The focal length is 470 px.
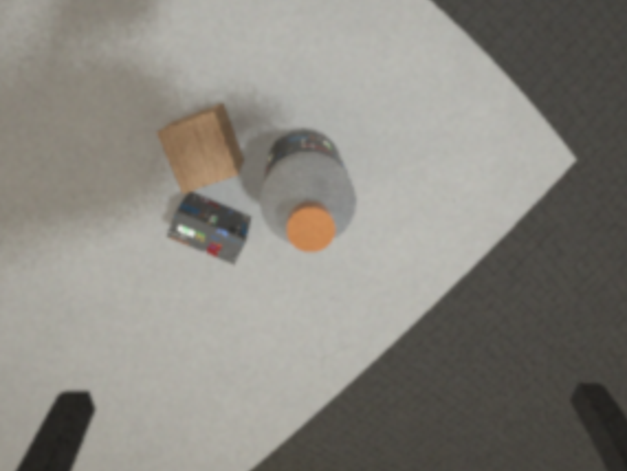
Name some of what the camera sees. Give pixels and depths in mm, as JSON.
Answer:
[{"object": "block", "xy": [201, 148], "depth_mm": 376}, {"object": "bottle", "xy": [304, 190], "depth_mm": 305}, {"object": "box", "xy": [210, 227], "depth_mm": 401}]

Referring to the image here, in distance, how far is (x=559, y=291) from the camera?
1.373m

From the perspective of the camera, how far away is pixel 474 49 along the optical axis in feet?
1.326

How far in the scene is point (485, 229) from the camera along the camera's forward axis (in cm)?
47.8

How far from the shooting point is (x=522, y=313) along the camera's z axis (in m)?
1.401

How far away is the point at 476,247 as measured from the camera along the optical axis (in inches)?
19.12

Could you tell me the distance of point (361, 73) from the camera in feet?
1.353

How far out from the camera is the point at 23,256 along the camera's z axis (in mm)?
463

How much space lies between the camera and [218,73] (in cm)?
40.6
